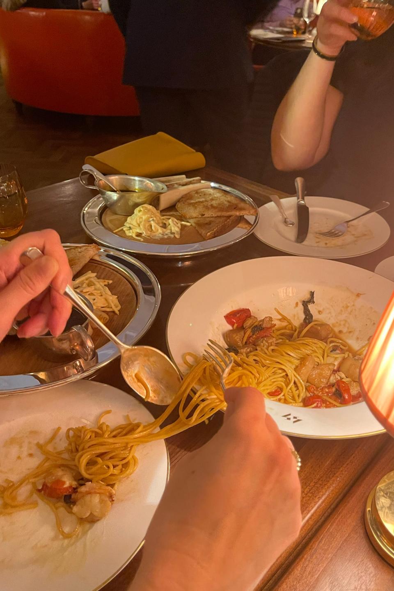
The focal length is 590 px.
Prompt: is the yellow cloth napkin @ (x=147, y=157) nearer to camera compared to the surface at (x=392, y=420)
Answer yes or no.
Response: No

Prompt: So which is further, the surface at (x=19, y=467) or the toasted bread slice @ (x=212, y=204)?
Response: The toasted bread slice @ (x=212, y=204)

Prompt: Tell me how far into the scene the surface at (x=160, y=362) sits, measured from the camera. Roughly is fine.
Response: 628 millimetres

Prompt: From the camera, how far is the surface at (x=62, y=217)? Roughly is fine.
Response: 906 millimetres

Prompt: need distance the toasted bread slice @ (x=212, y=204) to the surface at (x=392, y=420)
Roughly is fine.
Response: 529 millimetres

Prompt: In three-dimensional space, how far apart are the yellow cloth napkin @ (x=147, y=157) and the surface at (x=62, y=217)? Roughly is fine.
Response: 209 millimetres

